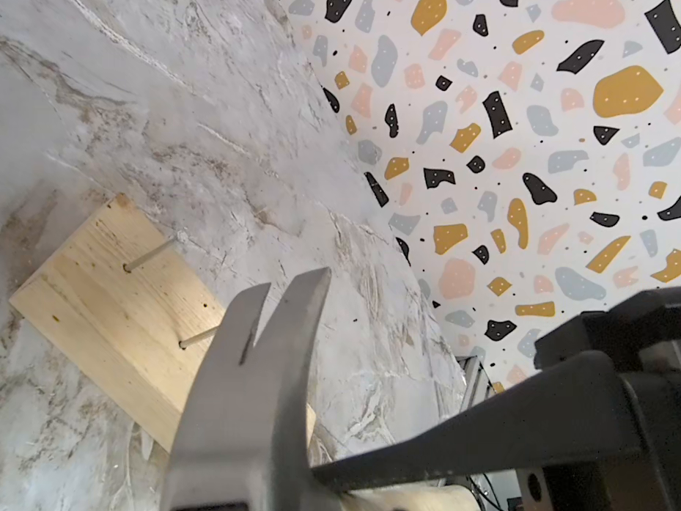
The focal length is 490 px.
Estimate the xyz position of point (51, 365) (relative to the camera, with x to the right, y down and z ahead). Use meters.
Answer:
(-0.154, 0.055, 0.240)

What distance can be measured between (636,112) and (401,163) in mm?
275

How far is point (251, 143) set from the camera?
477 mm

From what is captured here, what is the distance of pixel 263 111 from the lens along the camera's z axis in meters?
0.520

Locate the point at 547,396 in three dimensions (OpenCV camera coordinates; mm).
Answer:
(44, 29, 116)

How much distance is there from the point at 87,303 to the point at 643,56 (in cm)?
65.7

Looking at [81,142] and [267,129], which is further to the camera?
[267,129]

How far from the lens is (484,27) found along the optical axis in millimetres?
665

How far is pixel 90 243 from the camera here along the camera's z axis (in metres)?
0.242

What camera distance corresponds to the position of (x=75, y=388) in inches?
9.74

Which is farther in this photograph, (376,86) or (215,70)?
(376,86)

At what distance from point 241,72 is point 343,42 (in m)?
0.252

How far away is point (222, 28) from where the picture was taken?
50.7 centimetres

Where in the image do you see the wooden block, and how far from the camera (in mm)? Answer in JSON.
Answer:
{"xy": [88, 305], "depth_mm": 229}

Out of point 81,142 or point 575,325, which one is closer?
point 575,325

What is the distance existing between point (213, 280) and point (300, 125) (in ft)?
0.895

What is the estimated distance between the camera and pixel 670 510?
0.354 ft

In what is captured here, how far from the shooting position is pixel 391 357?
22.12 inches
